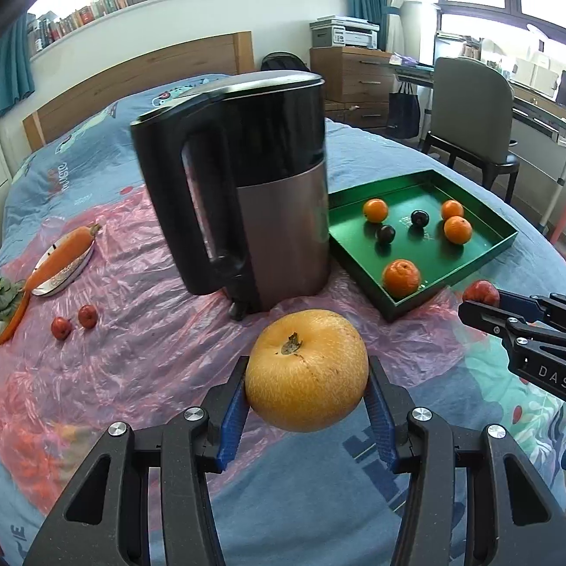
The large round yellow-orange melon @ (308, 362) is roughly 0.05 meters across.
In terms of distance to the camera, between the small red fruit @ (482, 291) and the large round yellow-orange melon @ (308, 362) the larger belongs to the small red fruit.
